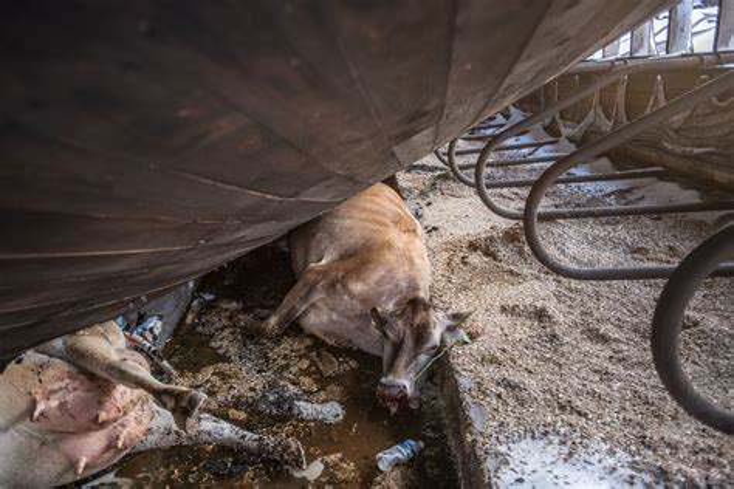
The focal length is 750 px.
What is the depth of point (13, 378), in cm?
226.3
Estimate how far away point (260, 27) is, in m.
1.205
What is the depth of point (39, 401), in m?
2.273
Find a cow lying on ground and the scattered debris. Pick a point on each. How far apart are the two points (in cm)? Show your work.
Cow lying on ground: at (367, 288), depth ≈ 372.9 cm
Scattered debris: at (398, 454), depth ≈ 265.2 cm
Offset across the image ≈ 53.7 cm
Depth offset = 372.9 − 265.2 = 107.7 cm
Total distance = √(offset across the image² + depth offset²) = √(53.7² + 107.7²) = 120.3 cm
